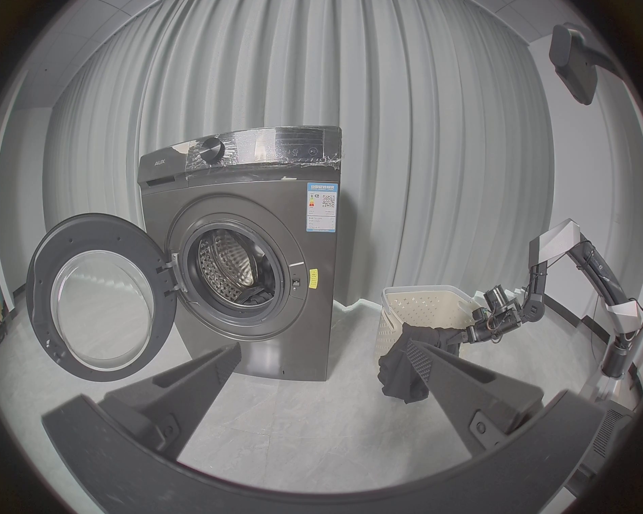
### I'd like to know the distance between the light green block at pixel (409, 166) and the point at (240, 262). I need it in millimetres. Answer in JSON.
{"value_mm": null}

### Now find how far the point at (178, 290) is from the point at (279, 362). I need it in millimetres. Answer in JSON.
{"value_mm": 431}

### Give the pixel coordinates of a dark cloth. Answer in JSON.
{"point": [252, 295]}

